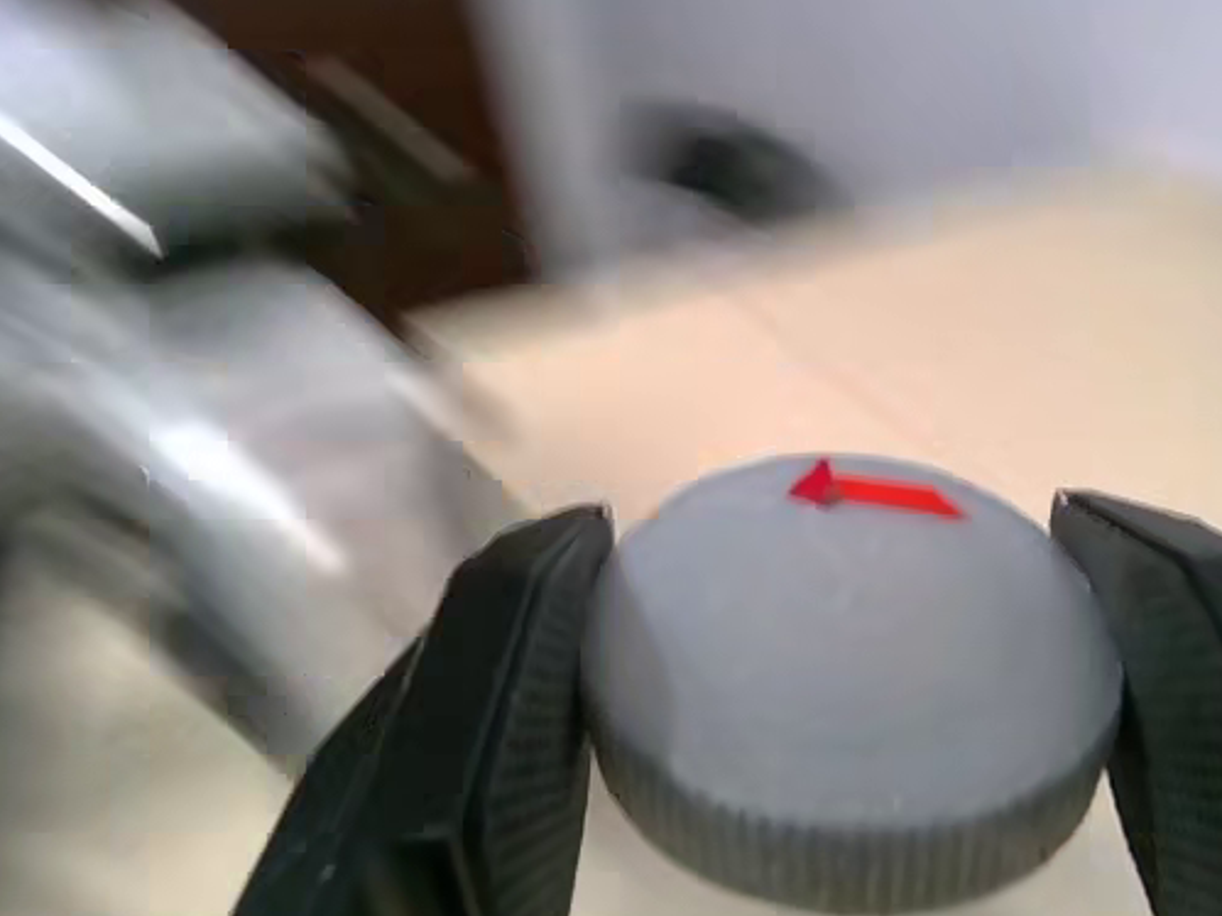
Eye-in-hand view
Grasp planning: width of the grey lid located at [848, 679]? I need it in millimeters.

Roughly 45 millimeters.

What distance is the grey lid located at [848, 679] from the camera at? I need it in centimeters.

Roughly 8.0 centimeters.

